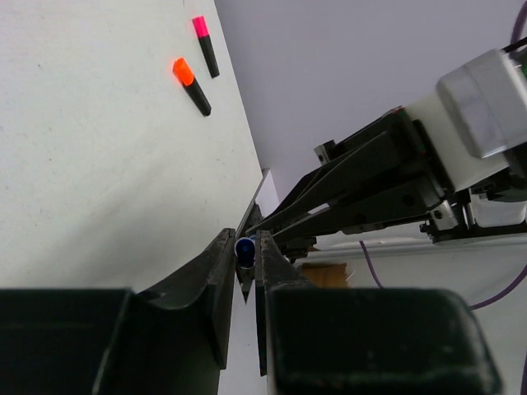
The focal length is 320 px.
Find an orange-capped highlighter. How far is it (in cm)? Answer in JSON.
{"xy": [182, 70], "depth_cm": 48.4}
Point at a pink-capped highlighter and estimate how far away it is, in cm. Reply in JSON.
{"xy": [200, 25], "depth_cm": 57.0}
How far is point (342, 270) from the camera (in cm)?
106.1
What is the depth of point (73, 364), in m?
0.03
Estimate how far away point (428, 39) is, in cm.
68.1
